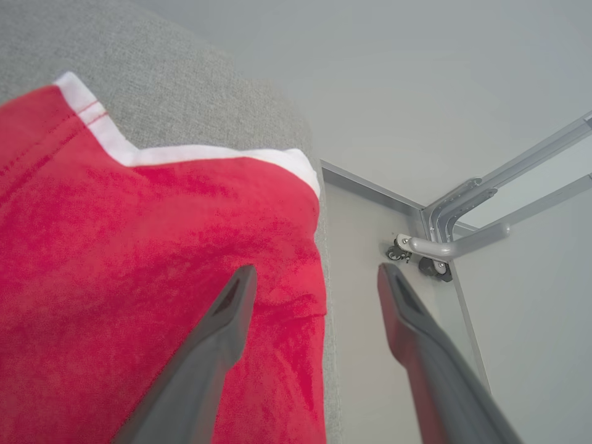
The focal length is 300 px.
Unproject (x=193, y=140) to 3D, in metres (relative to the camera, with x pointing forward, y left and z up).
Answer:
(0.198, 0.066, 0.052)

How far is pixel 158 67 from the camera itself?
0.710ft

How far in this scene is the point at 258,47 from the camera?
0.496 m

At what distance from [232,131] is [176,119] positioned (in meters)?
0.041

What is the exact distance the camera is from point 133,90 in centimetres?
19.1

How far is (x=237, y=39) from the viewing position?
489 millimetres

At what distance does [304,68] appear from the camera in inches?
20.16

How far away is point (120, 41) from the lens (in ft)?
0.688

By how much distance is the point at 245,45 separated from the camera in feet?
1.625

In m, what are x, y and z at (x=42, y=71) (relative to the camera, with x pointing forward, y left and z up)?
(0.164, 0.136, 0.081)

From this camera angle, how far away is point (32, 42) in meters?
0.170

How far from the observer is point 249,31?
0.480 metres

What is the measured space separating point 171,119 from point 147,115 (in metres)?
0.014

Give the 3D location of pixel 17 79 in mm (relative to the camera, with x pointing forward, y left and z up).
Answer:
(154, 140, 72)

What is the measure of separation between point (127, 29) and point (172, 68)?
0.141 feet

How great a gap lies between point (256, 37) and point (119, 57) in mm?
343
